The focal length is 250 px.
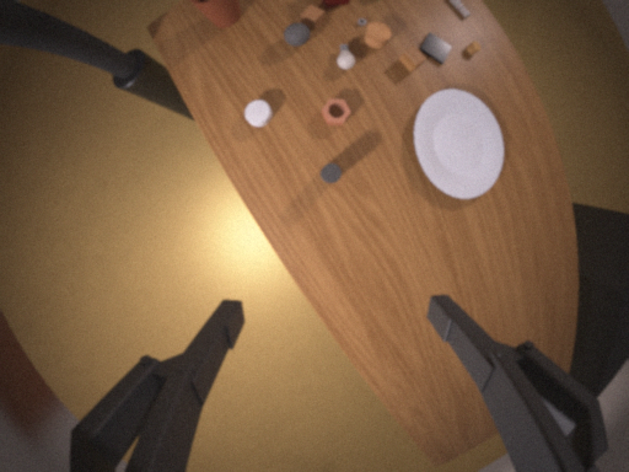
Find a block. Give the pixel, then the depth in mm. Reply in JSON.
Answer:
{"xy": [412, 58], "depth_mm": 321}

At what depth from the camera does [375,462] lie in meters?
1.62

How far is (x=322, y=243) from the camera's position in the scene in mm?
421

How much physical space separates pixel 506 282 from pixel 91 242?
77.24 inches

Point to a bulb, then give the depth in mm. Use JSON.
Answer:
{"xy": [345, 58], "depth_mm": 328}

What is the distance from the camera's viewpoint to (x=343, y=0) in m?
0.31

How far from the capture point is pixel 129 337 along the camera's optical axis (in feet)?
4.26

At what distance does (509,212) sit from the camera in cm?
41.0

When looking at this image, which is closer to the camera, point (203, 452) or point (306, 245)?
point (306, 245)

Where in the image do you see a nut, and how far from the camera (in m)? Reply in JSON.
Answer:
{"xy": [335, 105], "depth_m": 0.362}

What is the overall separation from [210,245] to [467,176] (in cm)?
110.8

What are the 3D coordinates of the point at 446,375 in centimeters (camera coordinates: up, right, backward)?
(-34.1, 32.3, -49.5)

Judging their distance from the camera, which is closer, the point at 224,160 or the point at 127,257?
the point at 224,160

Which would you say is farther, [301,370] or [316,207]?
[301,370]

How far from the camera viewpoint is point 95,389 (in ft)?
4.82

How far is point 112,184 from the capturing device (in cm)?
108.4

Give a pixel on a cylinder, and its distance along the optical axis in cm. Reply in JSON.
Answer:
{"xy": [331, 173], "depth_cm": 34.5}

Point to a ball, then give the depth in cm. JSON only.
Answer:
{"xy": [296, 35], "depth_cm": 30.8}

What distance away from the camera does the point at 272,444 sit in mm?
1519

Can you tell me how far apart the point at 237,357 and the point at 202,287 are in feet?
1.54

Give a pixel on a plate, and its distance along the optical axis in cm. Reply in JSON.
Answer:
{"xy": [458, 143], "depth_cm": 37.9}

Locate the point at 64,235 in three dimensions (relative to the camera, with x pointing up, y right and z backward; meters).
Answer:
(0.004, -1.732, -1.142)

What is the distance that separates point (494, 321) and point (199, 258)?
1.23 metres
